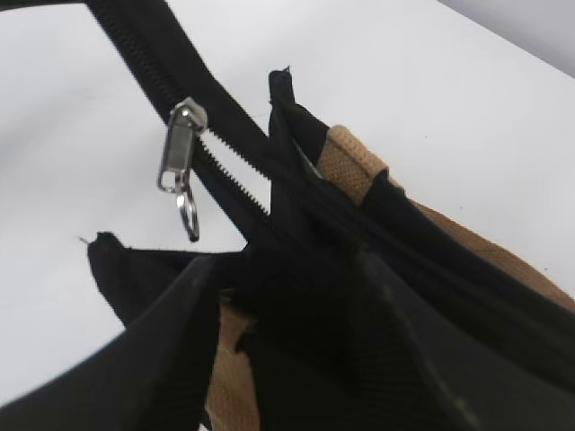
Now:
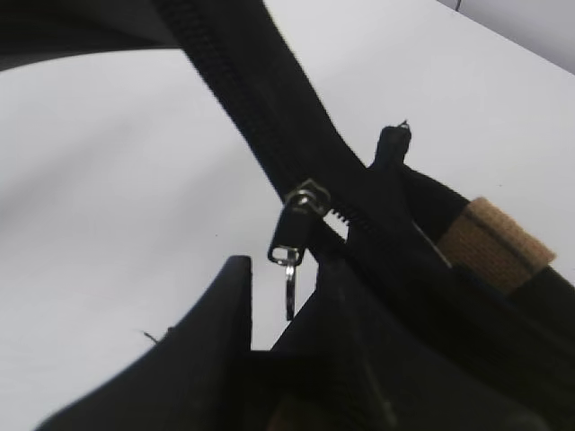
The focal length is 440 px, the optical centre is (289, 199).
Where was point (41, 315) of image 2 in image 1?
[12, 260]
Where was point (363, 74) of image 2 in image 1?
[309, 39]
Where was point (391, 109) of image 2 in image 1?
[333, 71]
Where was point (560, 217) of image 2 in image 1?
[474, 165]
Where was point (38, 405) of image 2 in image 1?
[11, 336]
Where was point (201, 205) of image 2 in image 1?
[157, 160]
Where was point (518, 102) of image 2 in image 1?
[447, 63]
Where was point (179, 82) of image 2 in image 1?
hidden
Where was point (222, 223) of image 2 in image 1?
hidden
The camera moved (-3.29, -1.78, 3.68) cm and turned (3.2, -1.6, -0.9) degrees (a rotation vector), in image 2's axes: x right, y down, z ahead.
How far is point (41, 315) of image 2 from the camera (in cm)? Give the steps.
Match in image 1: (12, 260)
Lens distortion: small
With the camera's turn undone = (12, 260) rotated by (-3.2, 1.6, 0.9) degrees = (25, 280)
Parallax in y = 280 − 315 = -35 px
Pixels from centre = 280 − 199 = 81 px
Depth = (focal length × move down − pixels from centre × move ahead) ÷ parallax = (440 × (-1.78) − 81 × 3.68) ÷ (-35) = (-783.2 − 298.08) ÷ (-35) = -1081.28 ÷ (-35) = 30.9 cm
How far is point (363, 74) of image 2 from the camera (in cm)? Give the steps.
Match in image 1: (309, 39)
Lens distortion: small
With the camera's turn undone = (309, 39) rotated by (-3.2, 1.6, 0.9) degrees = (323, 66)
Parallax in x = 323 − 363 = -40 px
Pixels from centre = 323 − 289 = 34 px
Depth = (focal length × move right − pixels from centre × move ahead) ÷ parallax = (440 × (-3.29) − 34 × 3.68) ÷ (-40) = (-1447.6 − 125.12) ÷ (-40) = -1572.72 ÷ (-40) = 39.3 cm
